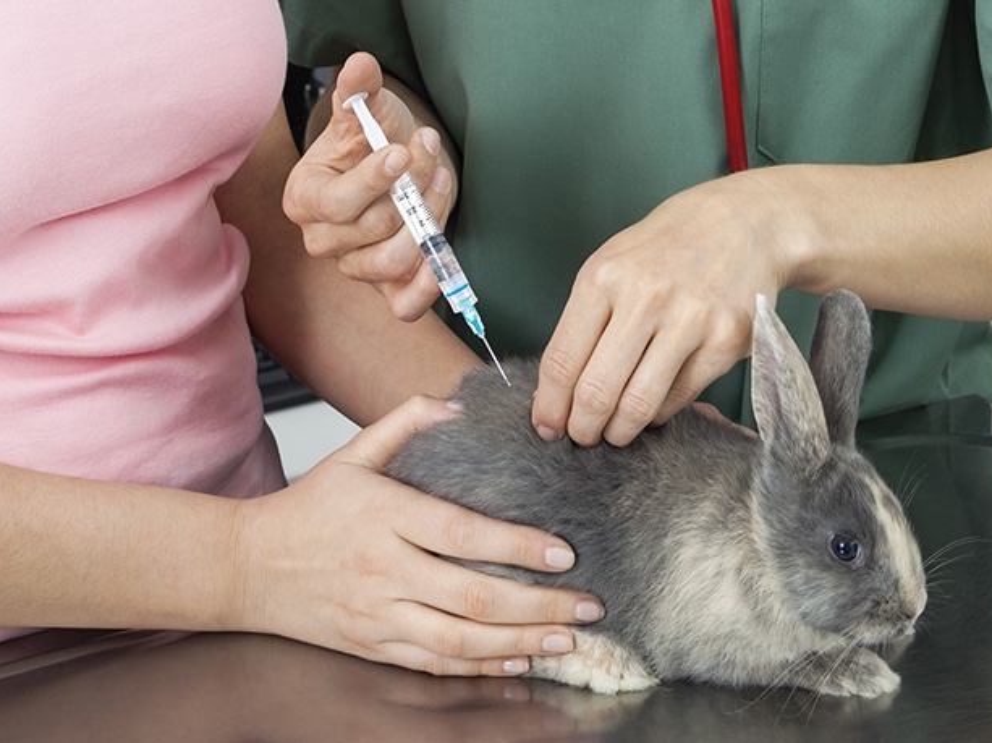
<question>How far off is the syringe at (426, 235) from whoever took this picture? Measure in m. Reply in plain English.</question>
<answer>The camera is separated from the syringe at (426, 235) by 1.122 m.</answer>
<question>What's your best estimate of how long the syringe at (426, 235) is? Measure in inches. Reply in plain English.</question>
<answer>Based on the photo, the length of the syringe at (426, 235) is estimated at 6.0 in.</answer>
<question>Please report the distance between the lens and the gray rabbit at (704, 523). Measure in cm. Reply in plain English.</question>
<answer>From the viewpoint of this photo, the gray rabbit at (704, 523) is 107.6 cm away.</answer>
